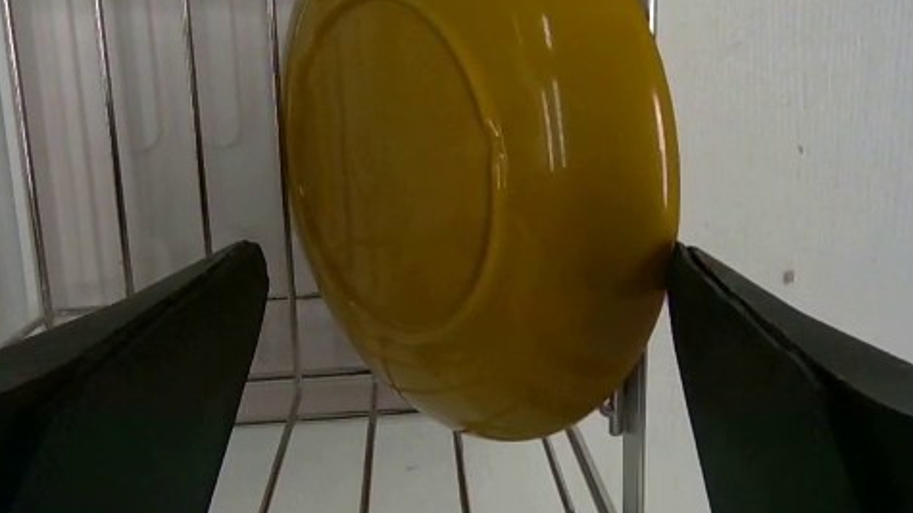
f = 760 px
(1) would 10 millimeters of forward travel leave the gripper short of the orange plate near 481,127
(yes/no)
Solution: yes
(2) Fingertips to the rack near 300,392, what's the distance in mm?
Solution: about 173 millimeters
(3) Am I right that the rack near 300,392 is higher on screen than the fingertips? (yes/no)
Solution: no
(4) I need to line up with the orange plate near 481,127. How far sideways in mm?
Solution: 3 millimeters right
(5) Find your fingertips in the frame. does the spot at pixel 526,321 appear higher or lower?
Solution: lower
